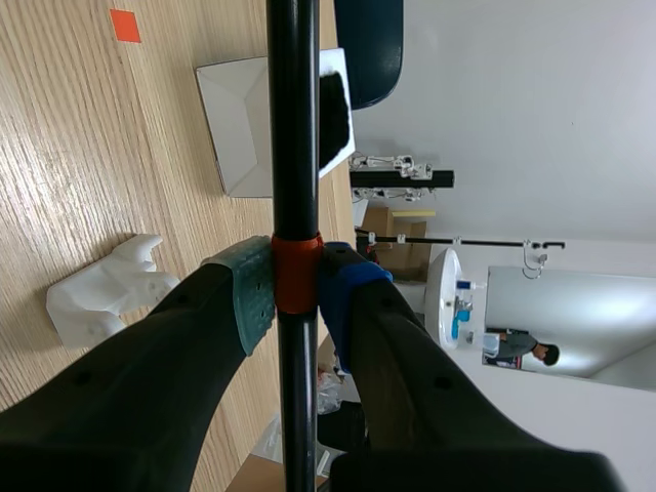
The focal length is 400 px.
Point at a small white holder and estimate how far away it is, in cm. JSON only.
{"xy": [85, 304], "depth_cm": 23.0}
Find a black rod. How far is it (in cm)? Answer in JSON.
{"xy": [292, 19], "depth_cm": 8.3}
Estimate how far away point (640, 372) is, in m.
2.301
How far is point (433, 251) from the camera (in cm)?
251.4
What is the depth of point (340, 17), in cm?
63.7
